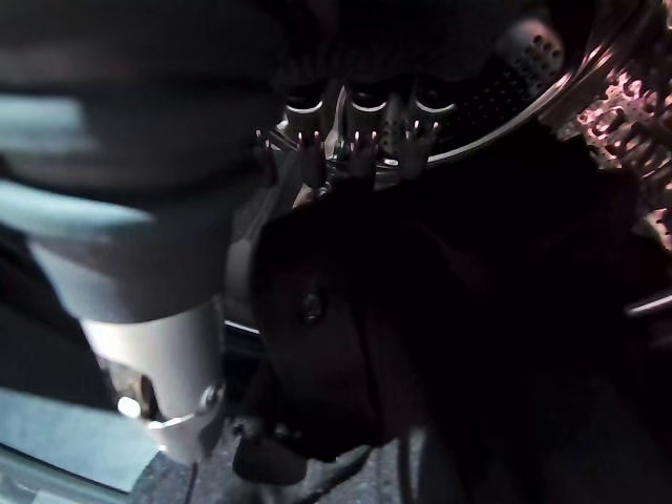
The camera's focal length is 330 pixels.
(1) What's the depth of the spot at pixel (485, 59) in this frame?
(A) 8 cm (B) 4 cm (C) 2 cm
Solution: A
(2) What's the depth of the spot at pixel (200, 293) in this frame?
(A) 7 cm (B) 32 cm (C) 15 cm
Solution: A
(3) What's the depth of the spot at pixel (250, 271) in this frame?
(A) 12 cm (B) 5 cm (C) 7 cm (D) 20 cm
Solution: A
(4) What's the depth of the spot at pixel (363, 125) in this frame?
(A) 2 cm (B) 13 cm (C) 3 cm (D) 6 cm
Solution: B
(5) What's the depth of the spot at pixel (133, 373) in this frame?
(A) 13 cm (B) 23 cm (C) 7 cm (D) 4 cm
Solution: C
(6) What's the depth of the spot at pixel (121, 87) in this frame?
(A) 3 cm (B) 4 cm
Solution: B
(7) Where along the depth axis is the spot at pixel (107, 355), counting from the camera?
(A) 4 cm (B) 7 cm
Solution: B
